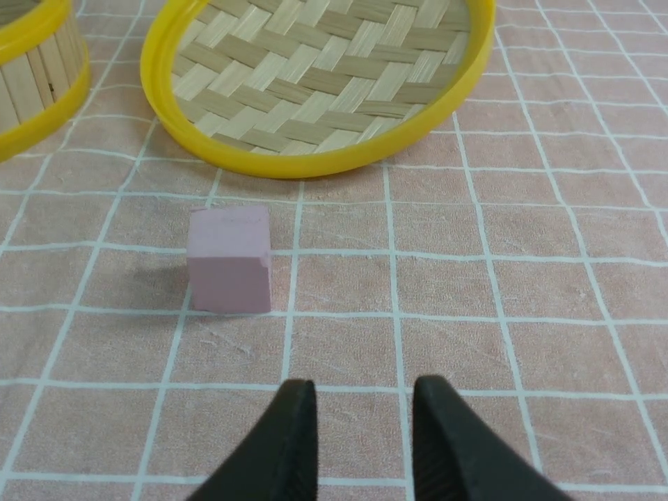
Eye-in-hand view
Question: I want the one farther from the camera, the point at (365,35) or the point at (245,369).
Answer: the point at (365,35)

Question: From where this photo was taken, how far away is the point at (308,359)?
Answer: approx. 10.5 inches

Question: What's the depth to the point at (353,448)?
Answer: approx. 9.3 inches

Question: Can you tell me which is farther away, the point at (393,111) or the point at (261,426)?
Answer: the point at (393,111)

Question: Less than 7 inches between the lens and the point at (421,229)? Return a boolean.
Answer: false

